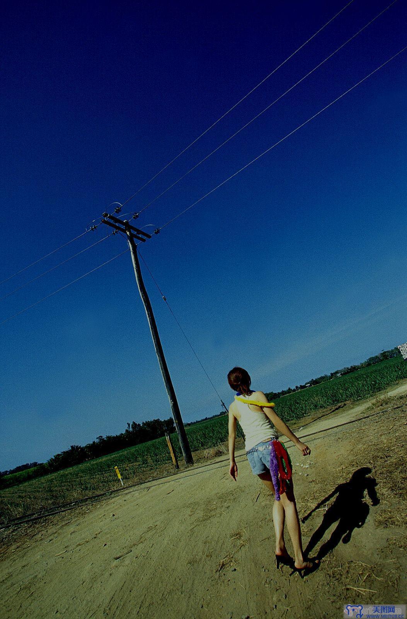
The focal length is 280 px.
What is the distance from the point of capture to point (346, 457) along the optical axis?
5.37 metres

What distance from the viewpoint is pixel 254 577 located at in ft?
9.55

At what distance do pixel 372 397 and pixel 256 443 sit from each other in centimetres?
1770

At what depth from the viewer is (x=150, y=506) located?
662 centimetres

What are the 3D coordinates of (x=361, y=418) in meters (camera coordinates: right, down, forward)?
(5.21, 3.58, 9.16)

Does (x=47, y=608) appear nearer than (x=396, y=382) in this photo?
Yes

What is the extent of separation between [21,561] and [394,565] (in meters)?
6.70

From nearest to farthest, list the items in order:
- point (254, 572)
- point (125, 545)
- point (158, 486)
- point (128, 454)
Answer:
point (254, 572) < point (125, 545) < point (158, 486) < point (128, 454)

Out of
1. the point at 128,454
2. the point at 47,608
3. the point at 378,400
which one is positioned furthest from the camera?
the point at 128,454

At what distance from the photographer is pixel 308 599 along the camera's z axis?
239 cm

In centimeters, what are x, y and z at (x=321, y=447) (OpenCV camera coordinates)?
(291, 339, 682)

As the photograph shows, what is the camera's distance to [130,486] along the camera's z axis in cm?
995

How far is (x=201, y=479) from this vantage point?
7.62m

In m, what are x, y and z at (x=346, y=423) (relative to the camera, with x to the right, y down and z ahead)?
(4.59, 3.66, 8.88)

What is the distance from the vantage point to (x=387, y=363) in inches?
2378

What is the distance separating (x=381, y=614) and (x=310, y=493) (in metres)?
2.44

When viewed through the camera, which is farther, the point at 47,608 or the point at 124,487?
the point at 124,487

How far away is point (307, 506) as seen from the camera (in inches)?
159

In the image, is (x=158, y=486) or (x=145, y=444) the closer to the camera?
(x=158, y=486)

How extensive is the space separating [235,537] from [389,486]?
2.16 metres

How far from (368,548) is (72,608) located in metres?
3.58

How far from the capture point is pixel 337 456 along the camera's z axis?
568 centimetres

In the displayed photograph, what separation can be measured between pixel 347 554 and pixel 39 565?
5.50 metres
